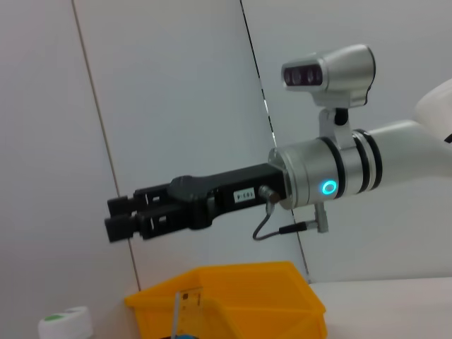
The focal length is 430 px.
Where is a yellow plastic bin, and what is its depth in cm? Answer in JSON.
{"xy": [264, 300], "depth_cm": 58.2}
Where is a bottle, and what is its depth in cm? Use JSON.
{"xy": [71, 324], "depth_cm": 27.3}
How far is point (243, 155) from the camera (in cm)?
82.7
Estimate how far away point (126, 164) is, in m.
0.629
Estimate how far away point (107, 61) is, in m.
0.640
